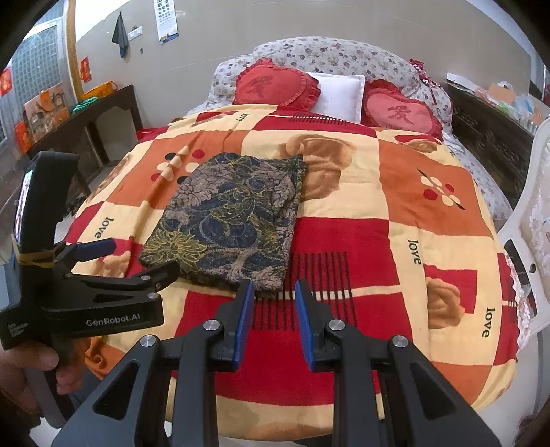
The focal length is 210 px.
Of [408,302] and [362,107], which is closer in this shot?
[408,302]

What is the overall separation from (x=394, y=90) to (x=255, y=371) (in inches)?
47.02

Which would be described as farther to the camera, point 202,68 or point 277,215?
point 202,68

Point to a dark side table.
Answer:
(87, 124)

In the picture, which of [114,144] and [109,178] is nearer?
[109,178]

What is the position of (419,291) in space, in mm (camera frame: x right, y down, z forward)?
(222, 93, 259)

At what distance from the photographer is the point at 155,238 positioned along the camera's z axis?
29.3 centimetres

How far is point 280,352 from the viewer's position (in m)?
0.205

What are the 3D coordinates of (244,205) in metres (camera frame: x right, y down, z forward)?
(-0.046, -0.036, 0.315)

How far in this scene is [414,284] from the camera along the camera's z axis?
26.5 cm

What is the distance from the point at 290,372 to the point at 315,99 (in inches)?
35.20

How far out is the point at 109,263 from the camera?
28.3 centimetres

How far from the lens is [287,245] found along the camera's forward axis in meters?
0.287

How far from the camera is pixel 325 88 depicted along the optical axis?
2.483 feet

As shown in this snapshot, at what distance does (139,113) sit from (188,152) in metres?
1.673

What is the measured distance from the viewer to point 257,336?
218 mm

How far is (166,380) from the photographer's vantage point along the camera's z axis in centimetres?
5.7

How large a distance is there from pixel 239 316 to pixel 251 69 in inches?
45.18
